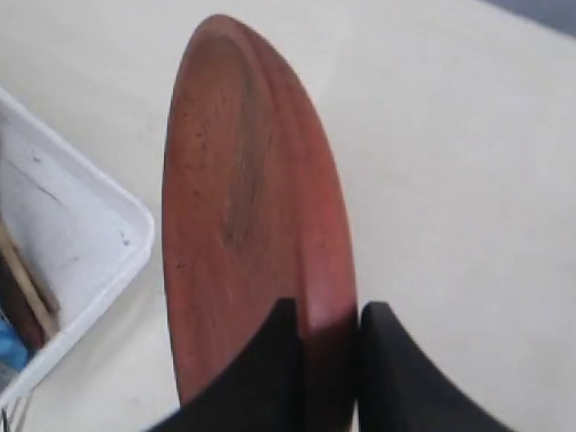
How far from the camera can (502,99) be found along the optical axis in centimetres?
44.2

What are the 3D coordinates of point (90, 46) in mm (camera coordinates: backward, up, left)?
(-412, 123, 142)

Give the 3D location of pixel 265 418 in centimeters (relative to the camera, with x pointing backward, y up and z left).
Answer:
(-7.2, -2.6, 0.3)

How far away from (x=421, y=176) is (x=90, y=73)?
9.99 inches

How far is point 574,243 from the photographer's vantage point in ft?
1.400

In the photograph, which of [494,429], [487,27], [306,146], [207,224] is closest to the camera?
[494,429]

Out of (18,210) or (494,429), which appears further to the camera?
(18,210)

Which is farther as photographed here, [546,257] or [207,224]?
[546,257]

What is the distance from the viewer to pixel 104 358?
14.88 inches

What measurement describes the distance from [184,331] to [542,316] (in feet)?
1.002

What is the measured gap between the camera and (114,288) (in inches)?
15.04

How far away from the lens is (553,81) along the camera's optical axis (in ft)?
1.476

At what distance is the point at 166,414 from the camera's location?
37.7 centimetres

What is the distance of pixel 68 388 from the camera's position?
0.374 meters

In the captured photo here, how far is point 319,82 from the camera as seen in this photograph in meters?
0.427

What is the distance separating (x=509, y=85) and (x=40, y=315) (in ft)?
1.249

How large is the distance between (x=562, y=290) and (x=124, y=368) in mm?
320

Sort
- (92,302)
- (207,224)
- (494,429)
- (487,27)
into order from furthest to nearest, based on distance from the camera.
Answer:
(487,27), (92,302), (207,224), (494,429)

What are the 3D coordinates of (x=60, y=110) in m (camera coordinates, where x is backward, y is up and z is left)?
(-0.401, 0.074, 0.158)

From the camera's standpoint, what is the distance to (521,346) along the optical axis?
1.340 ft

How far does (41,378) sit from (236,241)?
0.802 feet

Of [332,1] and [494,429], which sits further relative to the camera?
[332,1]

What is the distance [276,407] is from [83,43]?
0.394 meters
